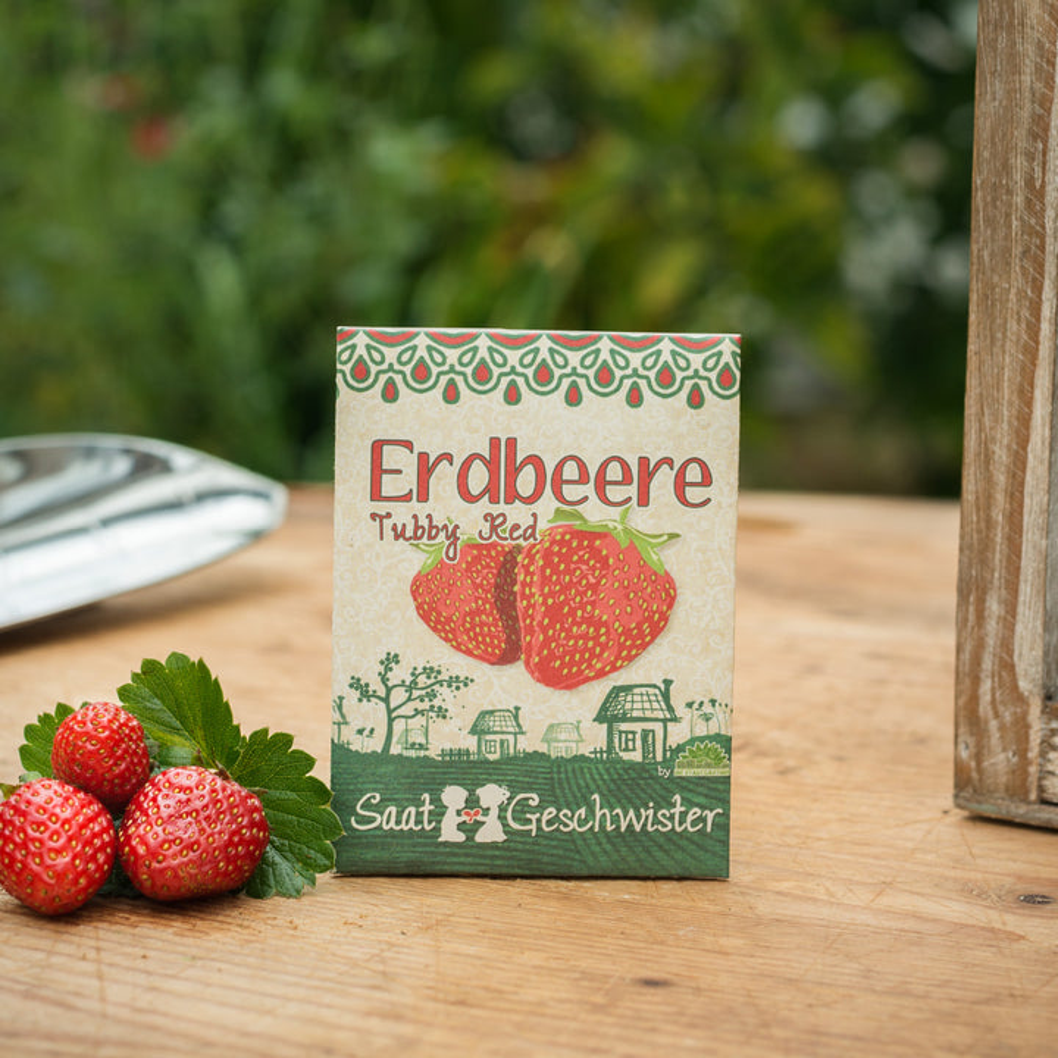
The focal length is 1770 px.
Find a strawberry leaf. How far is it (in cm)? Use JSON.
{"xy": [287, 814], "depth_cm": 36.3}
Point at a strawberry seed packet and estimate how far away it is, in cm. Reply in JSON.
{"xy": [534, 600], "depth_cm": 37.6}
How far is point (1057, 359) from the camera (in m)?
0.396
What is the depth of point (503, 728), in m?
0.376
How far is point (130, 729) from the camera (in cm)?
35.9
